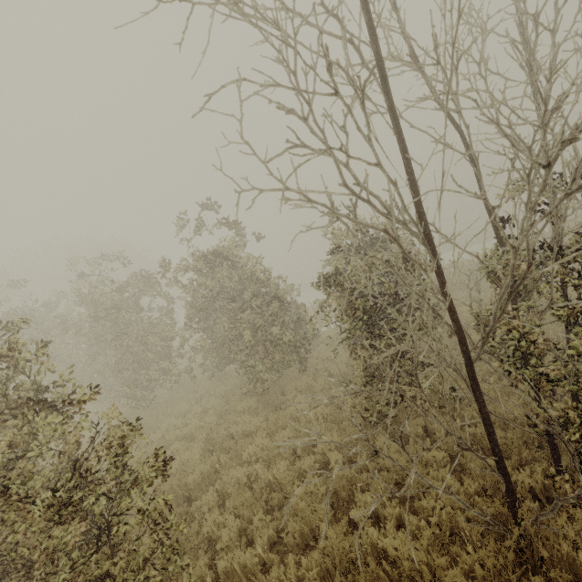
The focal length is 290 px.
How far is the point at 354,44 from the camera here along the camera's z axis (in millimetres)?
3696

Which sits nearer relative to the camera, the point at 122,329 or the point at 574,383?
the point at 574,383

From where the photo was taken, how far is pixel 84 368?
597 inches

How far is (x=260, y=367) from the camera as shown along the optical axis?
32.5ft

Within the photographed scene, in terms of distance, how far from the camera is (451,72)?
2.47 metres

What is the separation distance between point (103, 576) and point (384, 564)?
3544mm

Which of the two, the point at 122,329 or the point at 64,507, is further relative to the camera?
the point at 122,329

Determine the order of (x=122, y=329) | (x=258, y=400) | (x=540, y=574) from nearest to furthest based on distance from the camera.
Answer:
(x=540, y=574), (x=258, y=400), (x=122, y=329)

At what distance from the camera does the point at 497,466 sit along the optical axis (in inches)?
143

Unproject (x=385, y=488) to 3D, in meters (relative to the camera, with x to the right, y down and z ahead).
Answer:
(1.62, 3.41, 5.04)

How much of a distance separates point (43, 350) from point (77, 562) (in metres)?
2.52

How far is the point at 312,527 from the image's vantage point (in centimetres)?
482

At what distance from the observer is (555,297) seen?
3.64 meters

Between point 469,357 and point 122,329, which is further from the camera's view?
point 122,329

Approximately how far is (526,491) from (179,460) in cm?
709

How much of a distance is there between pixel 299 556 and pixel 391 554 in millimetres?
1414

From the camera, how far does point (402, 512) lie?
4.45 meters

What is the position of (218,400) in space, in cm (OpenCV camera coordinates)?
(-274, 416, 1107)

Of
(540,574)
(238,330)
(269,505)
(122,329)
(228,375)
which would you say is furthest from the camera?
(228,375)

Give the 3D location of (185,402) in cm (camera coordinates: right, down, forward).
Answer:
(-451, 479, 1253)

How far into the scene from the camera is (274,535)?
500 cm

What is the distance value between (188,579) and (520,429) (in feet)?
17.8
